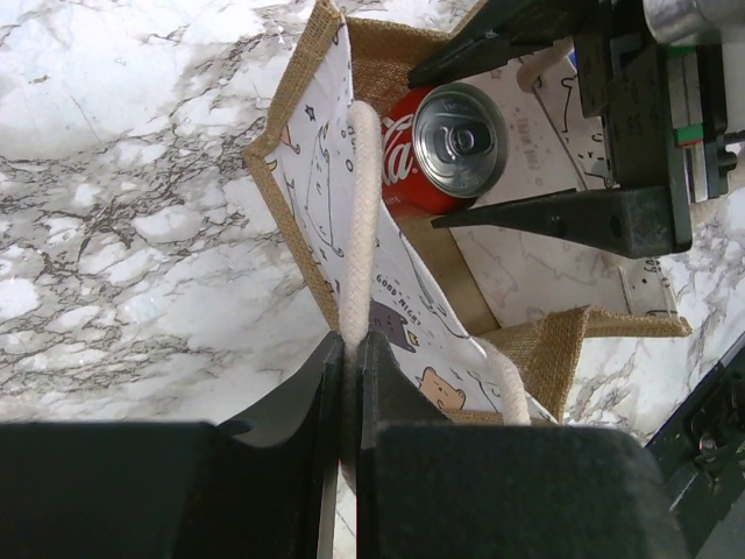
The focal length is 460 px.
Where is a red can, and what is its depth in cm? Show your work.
Location: (446, 131)
Endpoints: (438, 88), (448, 212)
Size in pixels = √((448 - 438)² + (212 - 88)²) = 124 px
Actual size ≈ 5.7 cm
Distance = focal length · actual size / size in pixels = 460 · 5.7 / 124 = 21.1 cm
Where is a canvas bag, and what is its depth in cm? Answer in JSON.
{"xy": [544, 346], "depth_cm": 22.8}
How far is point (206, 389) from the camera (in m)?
0.281
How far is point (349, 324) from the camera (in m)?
0.136
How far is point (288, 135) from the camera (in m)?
0.248
